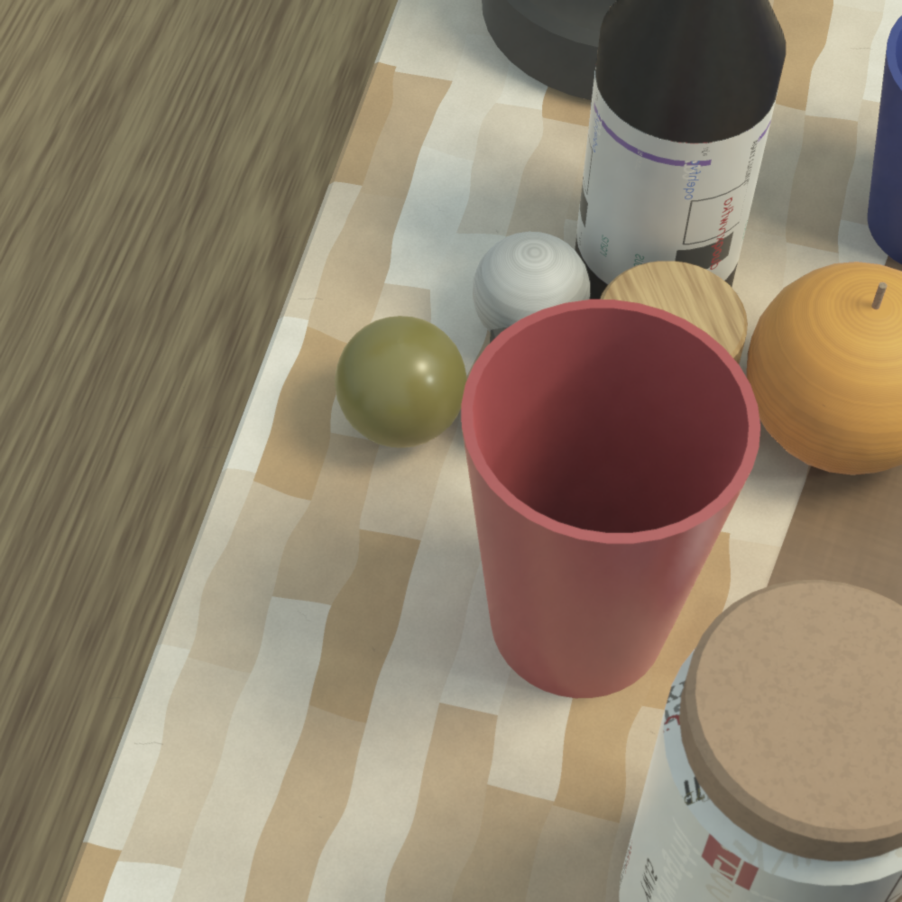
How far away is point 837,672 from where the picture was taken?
1.311ft

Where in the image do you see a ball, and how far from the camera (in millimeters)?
[527, 278], 586 millimeters

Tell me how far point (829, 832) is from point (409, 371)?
22.9 cm

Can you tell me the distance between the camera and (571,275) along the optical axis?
59.0 cm

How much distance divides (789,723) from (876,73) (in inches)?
14.90

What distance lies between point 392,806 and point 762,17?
0.845ft

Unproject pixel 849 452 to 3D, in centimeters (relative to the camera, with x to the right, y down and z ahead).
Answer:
(12.3, 0.0, 55.4)

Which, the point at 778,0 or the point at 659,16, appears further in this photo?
the point at 778,0

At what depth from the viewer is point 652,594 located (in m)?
0.479

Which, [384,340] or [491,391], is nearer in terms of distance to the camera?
[491,391]

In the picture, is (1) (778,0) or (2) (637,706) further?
(1) (778,0)

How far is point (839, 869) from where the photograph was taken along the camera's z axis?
39.2cm

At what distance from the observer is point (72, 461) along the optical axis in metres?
1.445

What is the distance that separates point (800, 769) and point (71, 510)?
3.606 feet

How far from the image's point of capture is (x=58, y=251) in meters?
1.569

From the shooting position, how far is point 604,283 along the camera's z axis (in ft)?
2.018

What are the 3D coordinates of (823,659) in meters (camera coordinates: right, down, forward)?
(0.083, 0.047, 0.401)

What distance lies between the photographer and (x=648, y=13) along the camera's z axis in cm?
52.9
